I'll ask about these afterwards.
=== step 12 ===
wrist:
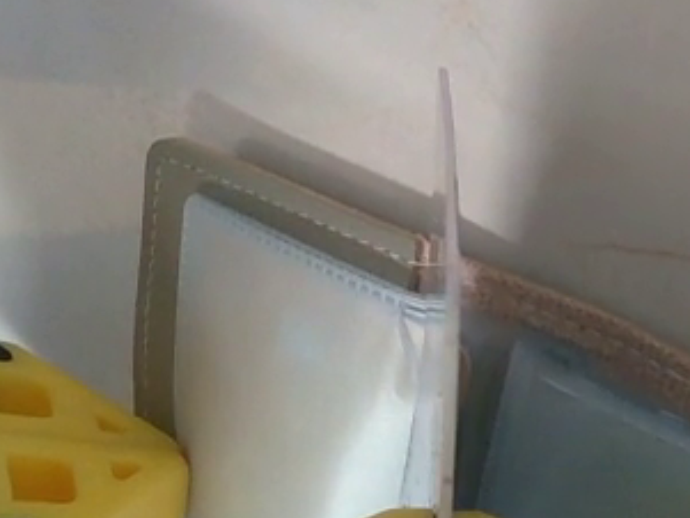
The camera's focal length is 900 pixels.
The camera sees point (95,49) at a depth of 18.4 centimetres.
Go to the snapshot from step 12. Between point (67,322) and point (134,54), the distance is 6.2 centimetres.
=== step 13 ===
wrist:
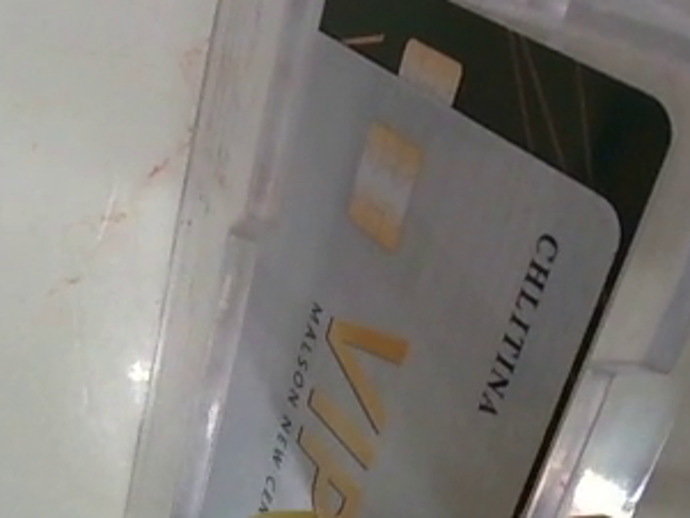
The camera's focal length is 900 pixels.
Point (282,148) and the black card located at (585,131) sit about 4.1 centimetres from each other.
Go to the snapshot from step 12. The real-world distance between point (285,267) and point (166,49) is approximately 5.4 centimetres.
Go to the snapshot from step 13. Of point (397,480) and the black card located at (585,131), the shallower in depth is the black card located at (585,131).
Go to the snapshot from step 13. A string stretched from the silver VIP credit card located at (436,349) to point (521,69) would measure 2.7 centimetres.
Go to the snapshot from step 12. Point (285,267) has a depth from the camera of 14.0 centimetres.
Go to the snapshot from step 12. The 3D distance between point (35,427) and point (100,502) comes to 1.8 centimetres.
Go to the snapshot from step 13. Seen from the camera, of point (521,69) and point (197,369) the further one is point (197,369).
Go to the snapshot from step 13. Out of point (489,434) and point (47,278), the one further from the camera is point (47,278).
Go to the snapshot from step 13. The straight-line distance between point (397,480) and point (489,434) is 1.4 centimetres.
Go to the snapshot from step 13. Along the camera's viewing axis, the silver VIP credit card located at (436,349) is 8.6 centimetres out.
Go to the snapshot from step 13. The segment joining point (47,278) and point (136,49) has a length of 3.7 centimetres.
